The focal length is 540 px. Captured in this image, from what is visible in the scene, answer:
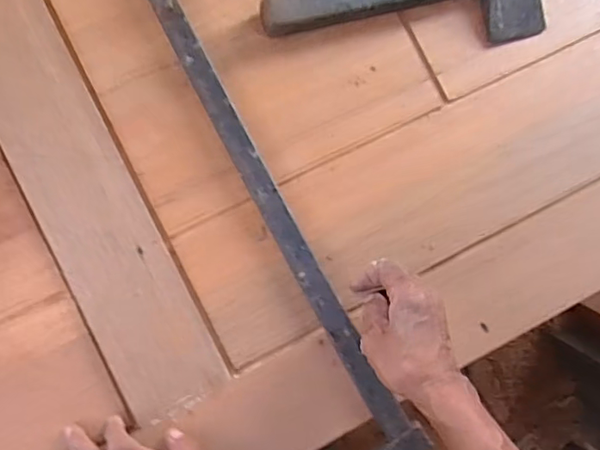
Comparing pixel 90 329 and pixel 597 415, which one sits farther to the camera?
pixel 597 415

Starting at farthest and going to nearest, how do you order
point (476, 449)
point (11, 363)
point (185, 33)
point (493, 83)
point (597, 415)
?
1. point (597, 415)
2. point (493, 83)
3. point (185, 33)
4. point (11, 363)
5. point (476, 449)

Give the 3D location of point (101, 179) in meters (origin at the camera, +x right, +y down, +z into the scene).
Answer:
(-0.208, -0.047, 0.553)

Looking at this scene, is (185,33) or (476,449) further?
(185,33)

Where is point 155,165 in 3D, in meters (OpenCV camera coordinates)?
(-0.157, -0.063, 0.576)

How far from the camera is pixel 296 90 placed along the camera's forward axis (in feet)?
2.023

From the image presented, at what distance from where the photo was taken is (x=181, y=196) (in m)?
0.579

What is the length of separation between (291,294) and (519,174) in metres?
0.304

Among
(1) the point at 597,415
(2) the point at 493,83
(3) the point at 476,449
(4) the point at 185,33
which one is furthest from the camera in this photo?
(1) the point at 597,415

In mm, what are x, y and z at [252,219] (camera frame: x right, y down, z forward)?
(-53, -5, 587)

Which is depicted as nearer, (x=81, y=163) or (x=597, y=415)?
(x=81, y=163)

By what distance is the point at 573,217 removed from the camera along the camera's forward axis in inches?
25.95

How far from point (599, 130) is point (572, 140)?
3.4cm

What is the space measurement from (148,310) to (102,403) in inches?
4.11

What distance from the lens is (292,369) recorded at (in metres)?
0.569

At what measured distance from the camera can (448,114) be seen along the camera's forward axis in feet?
2.122

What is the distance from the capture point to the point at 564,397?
4.283 feet

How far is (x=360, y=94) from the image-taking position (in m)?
0.631

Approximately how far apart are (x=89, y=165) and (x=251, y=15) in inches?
9.63

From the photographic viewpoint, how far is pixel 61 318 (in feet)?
1.752

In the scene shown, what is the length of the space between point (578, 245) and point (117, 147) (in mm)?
526

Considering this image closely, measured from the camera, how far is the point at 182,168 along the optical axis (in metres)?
0.584

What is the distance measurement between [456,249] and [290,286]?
193 mm
